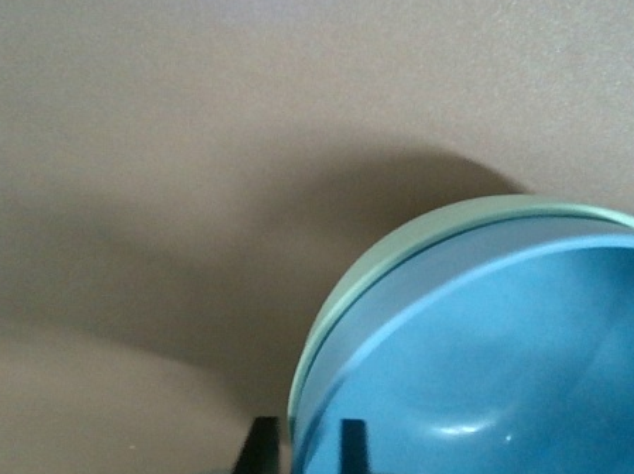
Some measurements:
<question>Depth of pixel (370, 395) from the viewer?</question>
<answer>19.5 cm.</answer>
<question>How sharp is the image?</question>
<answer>Slightly blurry and grainy</answer>
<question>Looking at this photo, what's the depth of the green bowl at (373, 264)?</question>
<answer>13.6 cm.</answer>
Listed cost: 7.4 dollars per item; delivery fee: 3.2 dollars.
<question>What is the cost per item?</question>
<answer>7.4 dollars</answer>
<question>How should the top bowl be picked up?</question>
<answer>Grip its rim and lift straight up</answer>
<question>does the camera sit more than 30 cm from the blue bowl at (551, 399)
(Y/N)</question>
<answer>N.</answer>
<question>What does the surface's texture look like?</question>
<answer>It is a plain greyish-beige with a fine, speckled grain.</answer>
